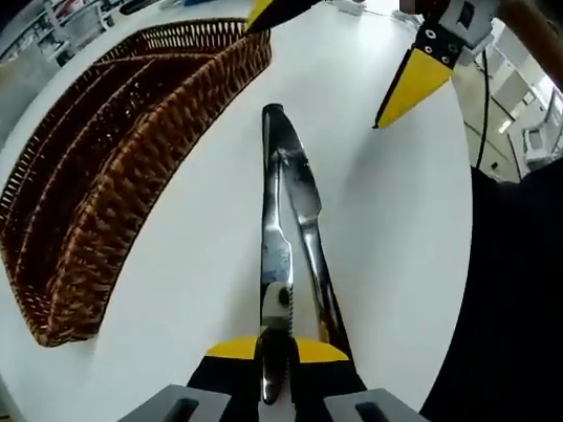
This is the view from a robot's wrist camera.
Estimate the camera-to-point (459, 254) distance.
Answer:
Close to 5.4 in.
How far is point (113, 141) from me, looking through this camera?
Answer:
About 6.2 in from the camera.
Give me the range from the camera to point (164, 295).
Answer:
4.9 in or so.
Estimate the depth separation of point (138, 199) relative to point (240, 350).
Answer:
1.9 in farther.
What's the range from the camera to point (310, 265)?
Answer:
Approximately 5.2 in.
